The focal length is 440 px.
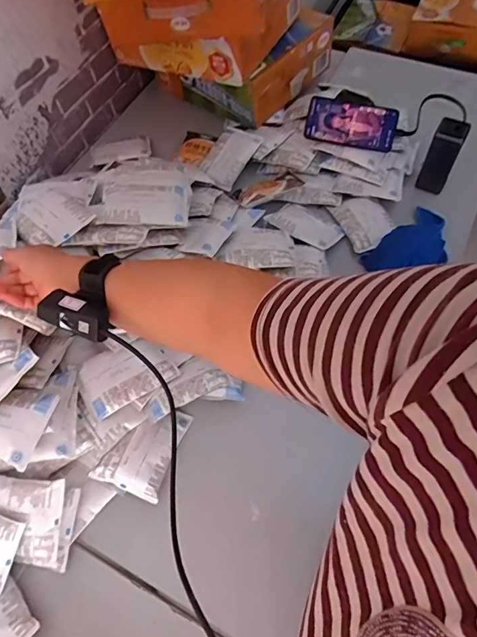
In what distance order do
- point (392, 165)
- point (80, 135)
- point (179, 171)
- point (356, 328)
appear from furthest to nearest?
point (80, 135) > point (392, 165) > point (179, 171) > point (356, 328)

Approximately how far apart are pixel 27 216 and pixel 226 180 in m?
0.374

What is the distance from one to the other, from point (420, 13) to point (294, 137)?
1054 millimetres

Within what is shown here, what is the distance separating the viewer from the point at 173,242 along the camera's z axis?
2.259ft

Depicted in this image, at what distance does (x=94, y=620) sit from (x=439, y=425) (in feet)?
1.845

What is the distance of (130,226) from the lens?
643 millimetres

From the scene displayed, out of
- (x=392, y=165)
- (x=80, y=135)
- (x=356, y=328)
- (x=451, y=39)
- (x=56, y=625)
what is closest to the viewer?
(x=356, y=328)

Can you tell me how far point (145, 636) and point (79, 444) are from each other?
0.249 metres

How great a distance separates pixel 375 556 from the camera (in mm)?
236

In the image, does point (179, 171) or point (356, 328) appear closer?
point (356, 328)

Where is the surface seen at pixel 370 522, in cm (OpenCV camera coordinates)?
(7.1, 10.9, 23.8)

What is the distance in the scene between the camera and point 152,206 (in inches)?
25.83

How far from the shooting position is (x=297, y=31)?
0.919 m

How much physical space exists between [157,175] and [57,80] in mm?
331

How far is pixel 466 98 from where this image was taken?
1.053m

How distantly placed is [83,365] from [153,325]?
279mm

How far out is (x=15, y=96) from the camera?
0.776 meters

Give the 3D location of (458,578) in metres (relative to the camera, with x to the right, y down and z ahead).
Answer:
(0.094, 0.111, 0.191)

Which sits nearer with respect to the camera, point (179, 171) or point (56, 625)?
point (56, 625)

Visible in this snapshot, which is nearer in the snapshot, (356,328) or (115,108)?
(356,328)

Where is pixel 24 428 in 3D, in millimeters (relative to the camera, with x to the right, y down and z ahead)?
(-268, 137, 559)

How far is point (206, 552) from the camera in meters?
0.596

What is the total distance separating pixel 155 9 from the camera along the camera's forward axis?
0.712 m
